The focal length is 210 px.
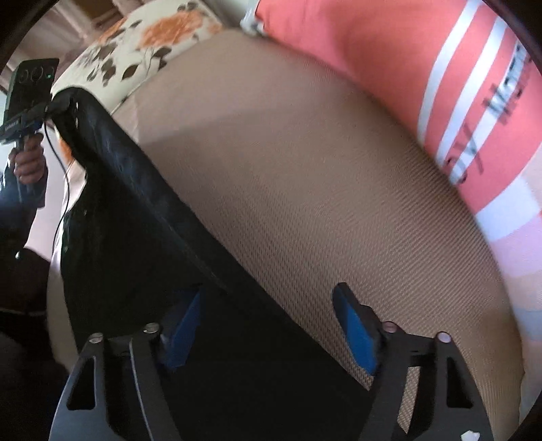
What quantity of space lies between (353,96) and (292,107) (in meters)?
0.065

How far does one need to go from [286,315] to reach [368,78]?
0.203 meters

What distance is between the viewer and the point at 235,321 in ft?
0.463

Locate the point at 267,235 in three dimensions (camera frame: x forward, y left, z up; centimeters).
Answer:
(15.6, 0.2, -0.4)

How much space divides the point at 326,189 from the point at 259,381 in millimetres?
151

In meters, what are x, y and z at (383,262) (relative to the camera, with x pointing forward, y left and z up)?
(0.126, -0.078, -0.022)

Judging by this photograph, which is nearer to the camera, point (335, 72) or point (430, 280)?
point (430, 280)

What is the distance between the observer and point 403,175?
0.135 m

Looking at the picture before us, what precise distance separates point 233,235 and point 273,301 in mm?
60

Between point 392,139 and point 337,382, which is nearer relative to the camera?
point 337,382

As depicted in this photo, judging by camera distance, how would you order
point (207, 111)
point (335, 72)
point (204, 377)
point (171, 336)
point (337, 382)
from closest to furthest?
point (171, 336), point (337, 382), point (204, 377), point (335, 72), point (207, 111)

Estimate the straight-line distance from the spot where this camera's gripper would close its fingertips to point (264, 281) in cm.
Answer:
1.9

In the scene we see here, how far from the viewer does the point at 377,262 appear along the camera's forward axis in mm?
127

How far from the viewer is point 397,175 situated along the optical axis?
0.450ft

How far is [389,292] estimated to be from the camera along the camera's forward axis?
0.393 feet

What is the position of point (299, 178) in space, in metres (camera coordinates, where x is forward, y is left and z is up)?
(0.160, -0.024, 0.041)

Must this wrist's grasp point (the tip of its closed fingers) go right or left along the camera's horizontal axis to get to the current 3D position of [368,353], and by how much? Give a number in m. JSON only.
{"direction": "right", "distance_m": 0.036}

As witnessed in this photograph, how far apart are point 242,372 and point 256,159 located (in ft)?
0.572

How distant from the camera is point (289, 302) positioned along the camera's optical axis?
0.453ft

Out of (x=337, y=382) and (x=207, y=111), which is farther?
(x=207, y=111)

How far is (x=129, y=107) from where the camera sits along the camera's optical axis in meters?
0.333

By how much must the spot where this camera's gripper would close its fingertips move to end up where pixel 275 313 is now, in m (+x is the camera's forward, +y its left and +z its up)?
(0.005, -0.003, -0.020)

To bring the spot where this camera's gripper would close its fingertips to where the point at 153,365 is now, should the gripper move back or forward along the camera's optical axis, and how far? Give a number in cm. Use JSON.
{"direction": "back", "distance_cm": 8.1}

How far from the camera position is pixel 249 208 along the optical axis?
16.6cm

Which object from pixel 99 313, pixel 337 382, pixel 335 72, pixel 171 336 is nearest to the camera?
pixel 171 336

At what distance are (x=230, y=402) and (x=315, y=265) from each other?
12.5 centimetres

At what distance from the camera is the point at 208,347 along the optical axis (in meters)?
0.140
